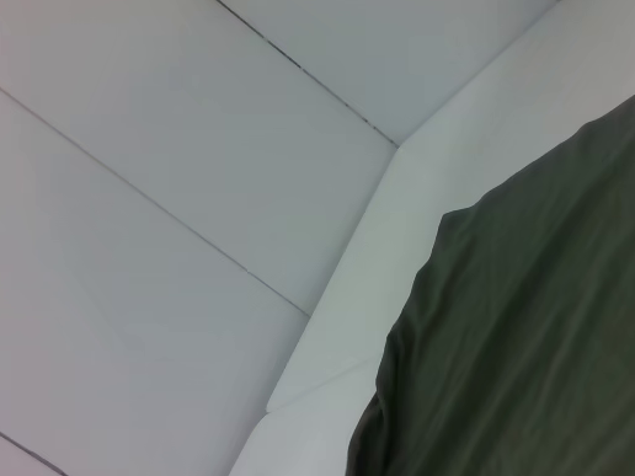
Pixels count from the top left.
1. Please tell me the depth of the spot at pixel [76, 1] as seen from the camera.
112.5 centimetres.
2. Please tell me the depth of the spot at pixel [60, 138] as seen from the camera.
105.5 centimetres.
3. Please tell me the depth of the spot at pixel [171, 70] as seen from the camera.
115.9 centimetres.
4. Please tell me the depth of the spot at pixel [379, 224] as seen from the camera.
111.0 centimetres.
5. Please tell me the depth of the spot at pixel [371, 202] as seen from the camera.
124.7 centimetres.
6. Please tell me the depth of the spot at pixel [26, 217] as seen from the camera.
99.9 centimetres.
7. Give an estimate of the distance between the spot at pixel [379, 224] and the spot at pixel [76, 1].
56.3 centimetres.
